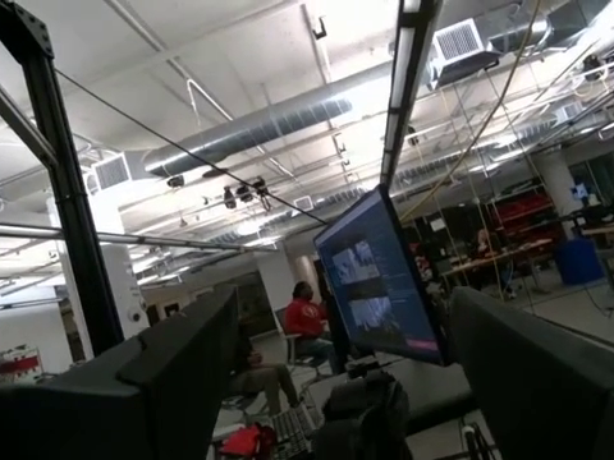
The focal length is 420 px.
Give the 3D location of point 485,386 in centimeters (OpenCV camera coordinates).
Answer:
(3.8, 3.4, 8.9)

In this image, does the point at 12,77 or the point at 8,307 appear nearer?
the point at 12,77

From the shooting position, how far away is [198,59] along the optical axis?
9.903ft

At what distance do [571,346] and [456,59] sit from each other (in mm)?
3710

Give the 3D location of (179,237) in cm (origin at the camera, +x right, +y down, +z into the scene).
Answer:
(-161.2, 8.9, 525.5)

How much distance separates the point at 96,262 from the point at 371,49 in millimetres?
3439

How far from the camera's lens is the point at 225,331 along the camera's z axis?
0.307 feet

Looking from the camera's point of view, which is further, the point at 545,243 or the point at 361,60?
the point at 545,243

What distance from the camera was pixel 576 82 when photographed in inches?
203.66

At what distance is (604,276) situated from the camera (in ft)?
17.198

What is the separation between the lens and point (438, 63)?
335.9cm

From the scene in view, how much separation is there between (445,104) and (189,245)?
3605mm

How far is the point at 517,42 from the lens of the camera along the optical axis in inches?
135.23

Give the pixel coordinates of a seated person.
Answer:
(306, 313)

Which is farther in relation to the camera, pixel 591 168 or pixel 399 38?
pixel 591 168

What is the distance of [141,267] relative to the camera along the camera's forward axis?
5.273 meters

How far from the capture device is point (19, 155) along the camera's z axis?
3337mm

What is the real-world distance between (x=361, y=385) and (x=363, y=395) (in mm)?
14
